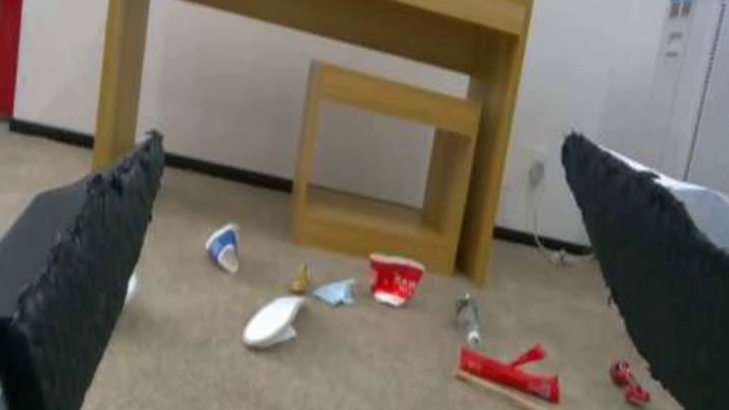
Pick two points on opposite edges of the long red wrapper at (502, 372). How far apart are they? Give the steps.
Actual span ~ 22.4 cm
Edge pixels: (460, 358), (559, 391)
Span in the image = sqrt((559 - 460)**2 + (391 - 358)**2) = 104 px
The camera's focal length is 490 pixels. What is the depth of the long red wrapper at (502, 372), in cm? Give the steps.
Distance from the camera = focal length * actual span / span in the image = 490 * 22.4 / 104 = 105.5 cm
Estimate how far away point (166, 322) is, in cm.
104.2
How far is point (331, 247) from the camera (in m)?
1.645
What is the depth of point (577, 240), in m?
2.355
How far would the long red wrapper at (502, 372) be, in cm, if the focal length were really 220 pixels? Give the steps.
Distance from the camera = focal length * actual span / span in the image = 220 * 22.4 / 104 = 47.4 cm
